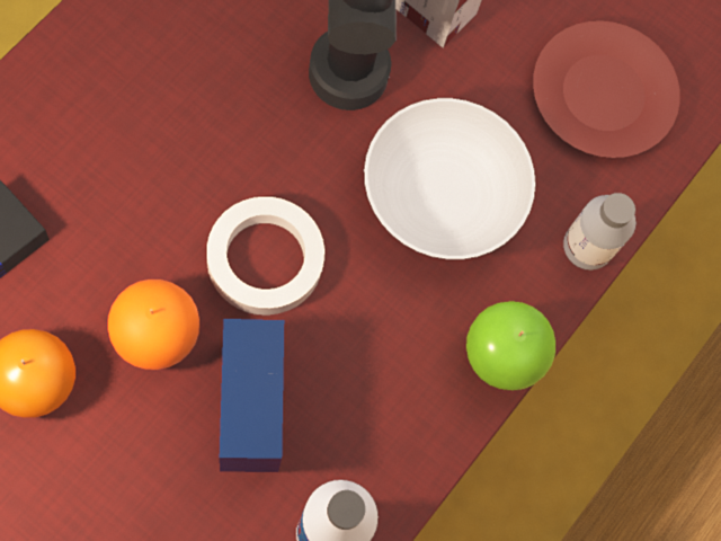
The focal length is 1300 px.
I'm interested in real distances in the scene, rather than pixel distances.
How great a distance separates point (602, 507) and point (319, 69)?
0.866 metres

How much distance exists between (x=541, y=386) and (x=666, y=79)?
794 mm

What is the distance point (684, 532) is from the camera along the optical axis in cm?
129.0

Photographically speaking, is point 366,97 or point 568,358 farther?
point 568,358

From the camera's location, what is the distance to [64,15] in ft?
4.342

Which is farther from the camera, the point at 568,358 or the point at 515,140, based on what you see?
the point at 568,358

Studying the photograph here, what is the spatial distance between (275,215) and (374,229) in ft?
0.334

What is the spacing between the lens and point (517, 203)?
4.193ft

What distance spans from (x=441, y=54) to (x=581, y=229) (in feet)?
0.828

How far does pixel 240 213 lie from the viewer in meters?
1.251

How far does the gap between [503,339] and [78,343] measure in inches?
15.64

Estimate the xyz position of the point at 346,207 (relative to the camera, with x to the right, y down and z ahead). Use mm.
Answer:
(-14, -62, 1290)

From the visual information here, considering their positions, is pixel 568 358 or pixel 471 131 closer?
pixel 471 131

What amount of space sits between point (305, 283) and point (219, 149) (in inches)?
6.72

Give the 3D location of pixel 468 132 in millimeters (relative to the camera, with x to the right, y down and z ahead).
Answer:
(108, -139, 1306)

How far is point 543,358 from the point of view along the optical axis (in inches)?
46.98

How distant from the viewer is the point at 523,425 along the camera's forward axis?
2.029 metres

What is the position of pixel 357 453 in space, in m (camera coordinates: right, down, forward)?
(-0.003, 0.171, 1.216)

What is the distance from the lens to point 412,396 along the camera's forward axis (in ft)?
4.061

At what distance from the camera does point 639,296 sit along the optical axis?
2.114m

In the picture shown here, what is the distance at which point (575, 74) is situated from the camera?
4.450 feet

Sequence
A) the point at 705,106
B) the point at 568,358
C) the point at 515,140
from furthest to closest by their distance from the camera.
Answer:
the point at 568,358 → the point at 705,106 → the point at 515,140

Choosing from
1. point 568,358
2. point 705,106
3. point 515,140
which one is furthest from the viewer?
point 568,358
